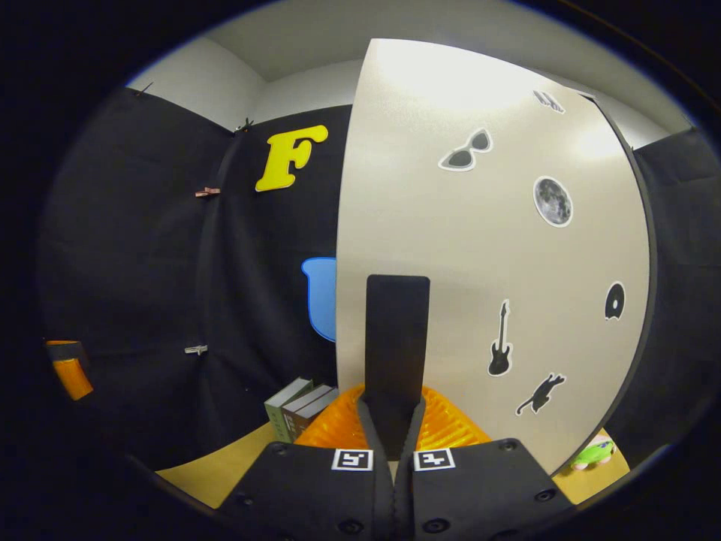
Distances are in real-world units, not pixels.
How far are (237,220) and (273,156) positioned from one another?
0.960 feet

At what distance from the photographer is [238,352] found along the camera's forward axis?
2.588 ft

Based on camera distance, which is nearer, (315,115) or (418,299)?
(418,299)

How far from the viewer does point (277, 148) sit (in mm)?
752

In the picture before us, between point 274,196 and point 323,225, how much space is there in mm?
230

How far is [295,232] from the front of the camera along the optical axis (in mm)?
723

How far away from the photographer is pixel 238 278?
2.537 feet

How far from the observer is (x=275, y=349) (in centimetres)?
75.8

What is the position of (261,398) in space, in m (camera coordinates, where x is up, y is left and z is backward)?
(-0.576, 0.420, -0.788)

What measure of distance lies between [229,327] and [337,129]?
88.6 centimetres

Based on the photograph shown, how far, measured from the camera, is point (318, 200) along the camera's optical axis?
70.2 centimetres

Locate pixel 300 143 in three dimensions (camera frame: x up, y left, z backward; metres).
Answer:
(0.505, 0.226, -0.727)

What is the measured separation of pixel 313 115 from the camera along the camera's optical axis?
725 millimetres

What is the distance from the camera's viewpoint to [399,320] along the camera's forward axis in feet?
0.362

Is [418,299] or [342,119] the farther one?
[342,119]

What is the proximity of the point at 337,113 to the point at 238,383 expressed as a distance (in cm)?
122.8
